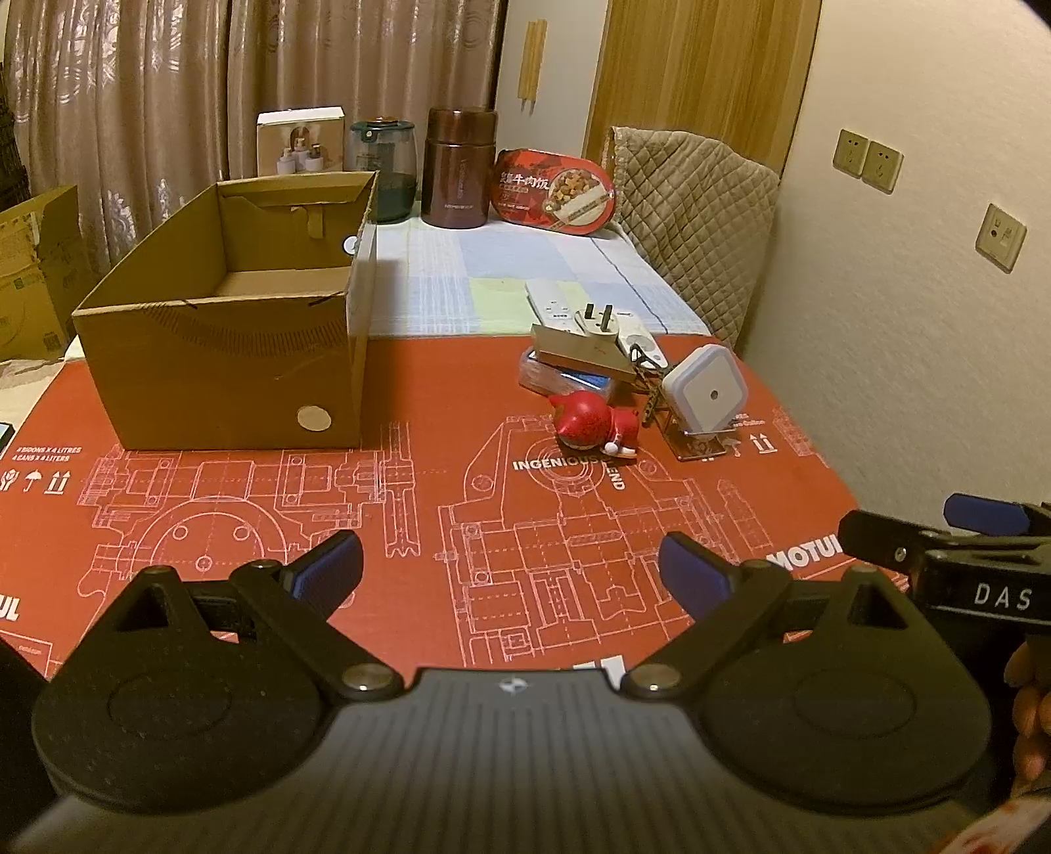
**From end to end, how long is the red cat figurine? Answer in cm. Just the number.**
6.8

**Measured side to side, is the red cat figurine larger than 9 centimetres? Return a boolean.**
False

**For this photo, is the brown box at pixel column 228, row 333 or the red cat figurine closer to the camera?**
brown box

